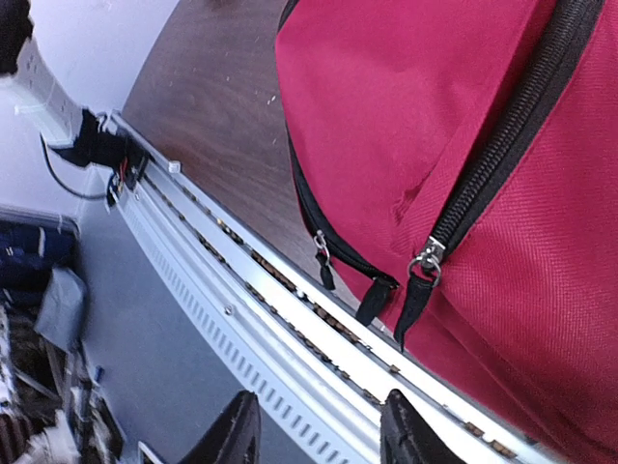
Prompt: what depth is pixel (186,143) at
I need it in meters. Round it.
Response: 0.40 meters

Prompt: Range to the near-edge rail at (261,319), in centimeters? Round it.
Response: 29 centimeters

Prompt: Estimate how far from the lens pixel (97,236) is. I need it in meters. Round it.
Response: 0.56 meters

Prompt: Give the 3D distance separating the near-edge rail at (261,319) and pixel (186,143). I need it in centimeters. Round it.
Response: 26 centimeters

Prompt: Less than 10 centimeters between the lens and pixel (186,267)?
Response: Nope

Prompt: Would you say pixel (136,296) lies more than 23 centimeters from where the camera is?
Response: Yep

